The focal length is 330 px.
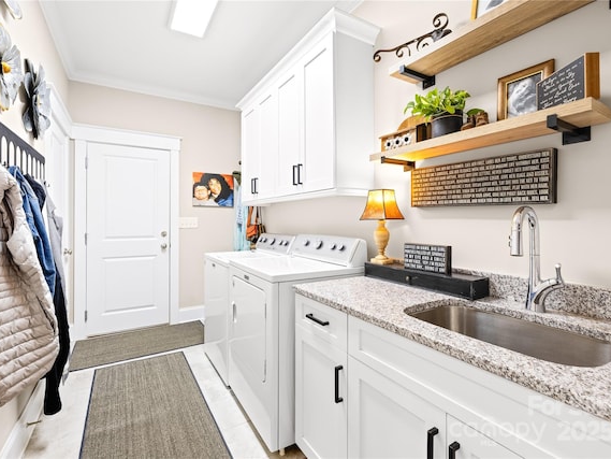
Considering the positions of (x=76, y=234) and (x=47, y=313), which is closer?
(x=47, y=313)

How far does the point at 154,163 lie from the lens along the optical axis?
3556 mm

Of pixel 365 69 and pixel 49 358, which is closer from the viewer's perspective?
pixel 49 358

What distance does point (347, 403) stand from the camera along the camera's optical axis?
4.17ft

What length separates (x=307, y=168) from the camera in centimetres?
212

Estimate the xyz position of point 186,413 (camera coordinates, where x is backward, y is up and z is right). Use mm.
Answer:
(-1984, -1116, -727)

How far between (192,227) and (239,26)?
2157mm

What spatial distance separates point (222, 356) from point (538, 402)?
2029 mm

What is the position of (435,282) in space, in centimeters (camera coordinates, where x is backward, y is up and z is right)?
(-148, -23, 57)

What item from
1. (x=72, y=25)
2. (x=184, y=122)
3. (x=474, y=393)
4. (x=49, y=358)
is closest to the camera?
(x=474, y=393)

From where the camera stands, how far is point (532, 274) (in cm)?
122

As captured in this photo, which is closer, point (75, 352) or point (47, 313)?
point (47, 313)

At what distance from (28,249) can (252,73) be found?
8.63ft

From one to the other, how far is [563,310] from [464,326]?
13.1 inches

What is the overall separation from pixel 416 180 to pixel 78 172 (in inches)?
125

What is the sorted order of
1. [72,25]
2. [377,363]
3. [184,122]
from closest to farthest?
1. [377,363]
2. [72,25]
3. [184,122]

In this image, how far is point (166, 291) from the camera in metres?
3.64

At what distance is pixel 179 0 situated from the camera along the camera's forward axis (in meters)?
2.17

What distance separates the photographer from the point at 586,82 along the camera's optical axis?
1073 mm

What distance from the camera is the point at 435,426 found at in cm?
93

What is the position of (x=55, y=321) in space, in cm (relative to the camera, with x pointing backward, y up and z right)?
(-136, -39, -106)

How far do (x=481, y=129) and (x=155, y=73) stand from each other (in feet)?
10.2

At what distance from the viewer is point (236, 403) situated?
2.10m
